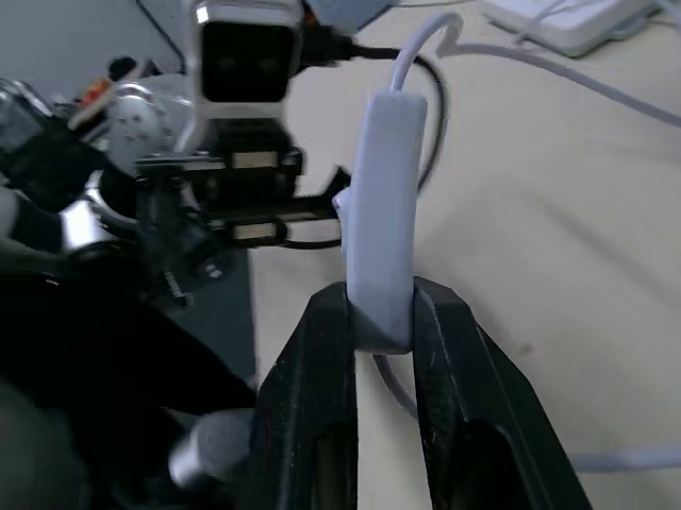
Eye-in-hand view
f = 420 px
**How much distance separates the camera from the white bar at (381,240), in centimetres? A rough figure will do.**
Close to 9 cm.

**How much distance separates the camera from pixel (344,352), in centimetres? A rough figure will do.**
Close to 7 cm.

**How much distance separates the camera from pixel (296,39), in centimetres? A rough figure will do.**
Close to 17 cm.

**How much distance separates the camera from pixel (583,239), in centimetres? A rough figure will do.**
Close to 23 cm.

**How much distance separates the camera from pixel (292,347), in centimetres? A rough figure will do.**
Close to 7 cm.

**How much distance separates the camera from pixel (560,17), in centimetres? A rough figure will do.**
Close to 35 cm.

